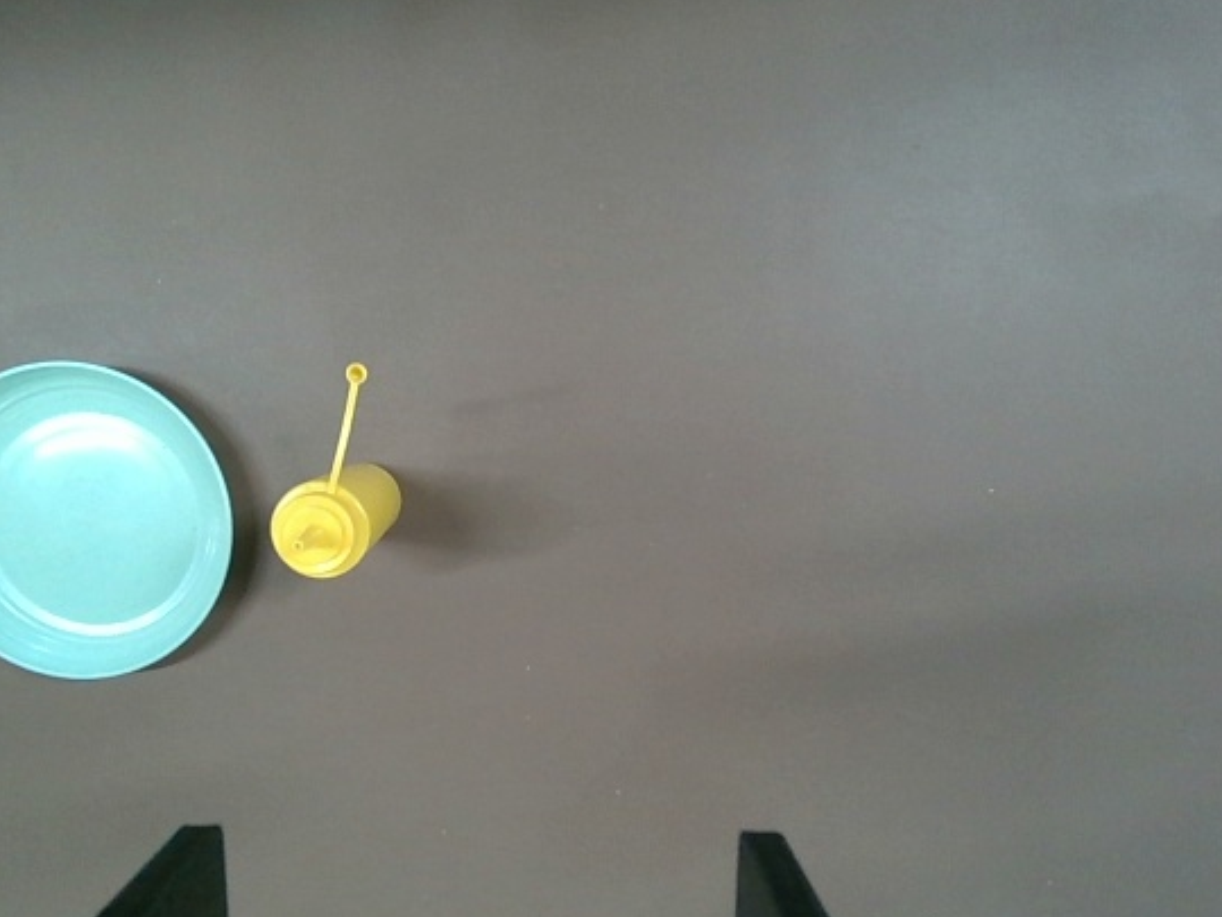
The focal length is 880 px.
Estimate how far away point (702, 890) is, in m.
0.608
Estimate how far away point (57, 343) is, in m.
0.548
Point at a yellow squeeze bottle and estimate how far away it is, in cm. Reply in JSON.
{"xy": [326, 521], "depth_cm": 41.6}
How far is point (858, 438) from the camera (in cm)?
56.2
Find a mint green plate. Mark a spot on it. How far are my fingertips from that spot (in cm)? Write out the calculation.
Where the fingertips would meet: at (488, 850), depth ≈ 16.4 cm
Mint green plate: at (71, 499), depth ≈ 55.4 cm
Forward = object depth − fingertip depth = 55.4 − 16.4 = 39.0 cm
Right of the fingertips ≈ -29.2 cm
Down from the fingertips ≈ -8.0 cm
Straight-line distance = √(forward² + right² + down²) = √(39.0² + (-29.2)² + (-8.0)²) = 49.4 cm
